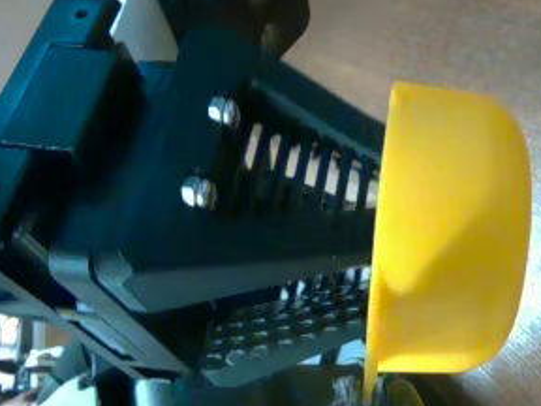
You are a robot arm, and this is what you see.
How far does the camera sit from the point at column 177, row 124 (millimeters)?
The camera is 134 millimeters from the point at column 177, row 124.
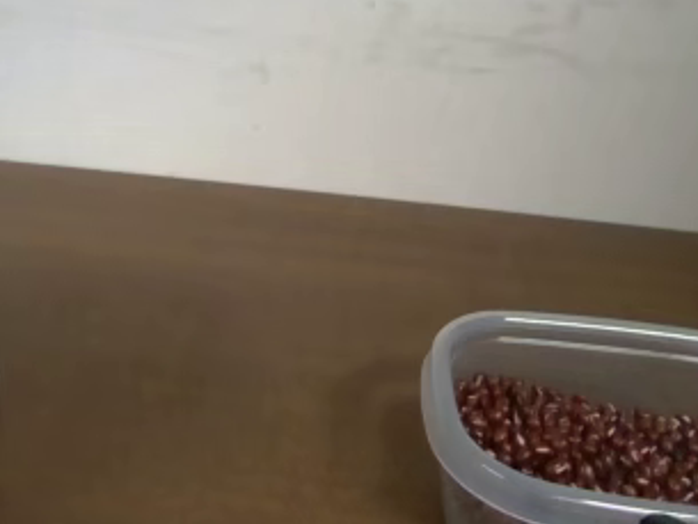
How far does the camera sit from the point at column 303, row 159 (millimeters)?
The camera is 618 millimeters from the point at column 303, row 159.
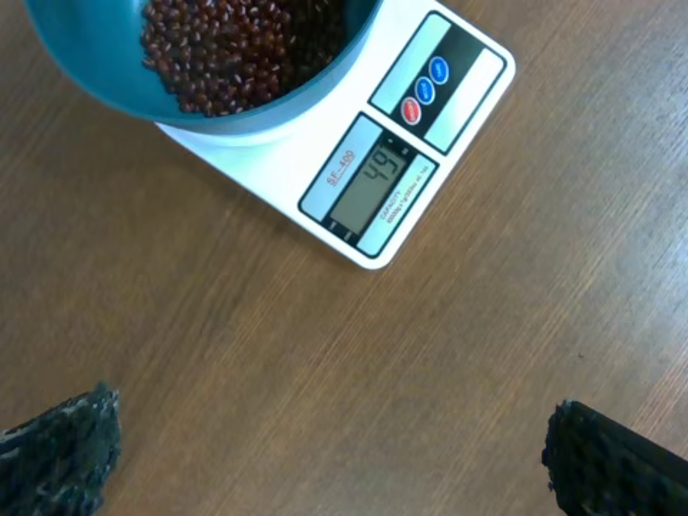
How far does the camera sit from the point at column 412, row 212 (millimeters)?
The camera is 271 millimeters from the point at column 412, row 212.
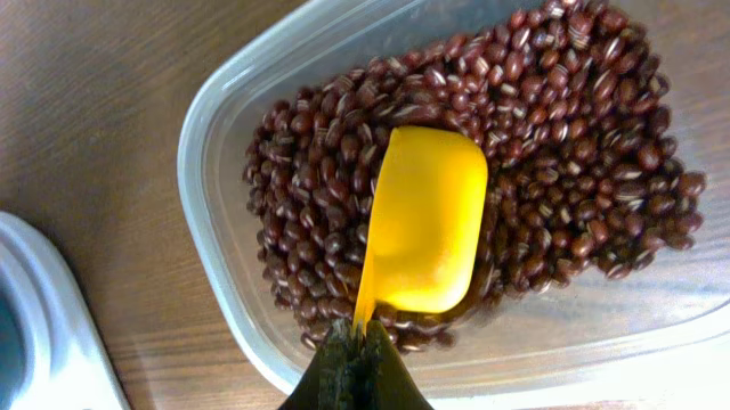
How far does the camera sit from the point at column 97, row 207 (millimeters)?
The camera is 252 millimeters from the point at column 97, row 207.
